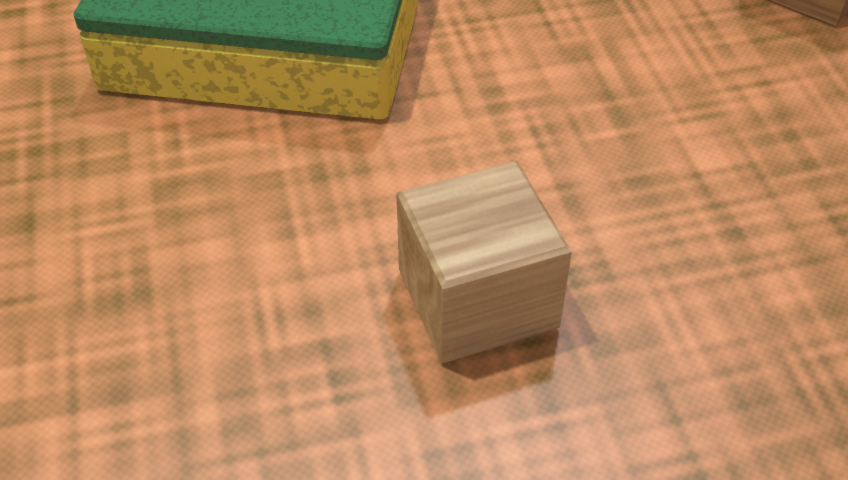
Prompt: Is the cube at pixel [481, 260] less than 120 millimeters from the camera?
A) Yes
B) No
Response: B) No

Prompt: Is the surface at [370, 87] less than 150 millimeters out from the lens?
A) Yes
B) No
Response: B) No

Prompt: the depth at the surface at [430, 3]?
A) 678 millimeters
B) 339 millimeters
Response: B) 339 millimeters

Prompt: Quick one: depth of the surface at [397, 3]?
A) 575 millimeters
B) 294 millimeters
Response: B) 294 millimeters

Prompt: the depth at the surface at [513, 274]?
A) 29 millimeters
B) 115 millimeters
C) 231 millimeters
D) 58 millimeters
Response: C) 231 millimeters

